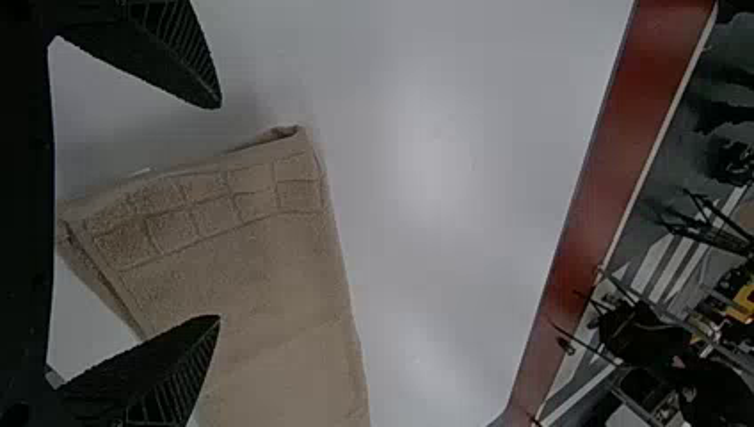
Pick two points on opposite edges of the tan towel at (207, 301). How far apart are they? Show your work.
True size ≈ 17.6 cm
Opposite edges: (125, 319), (344, 272)
Size in pixels = √((344 - 125)² + (319 - 272)²) = 224 px
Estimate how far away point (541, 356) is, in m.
3.721
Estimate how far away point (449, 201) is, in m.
0.406
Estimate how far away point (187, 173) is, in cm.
24.2
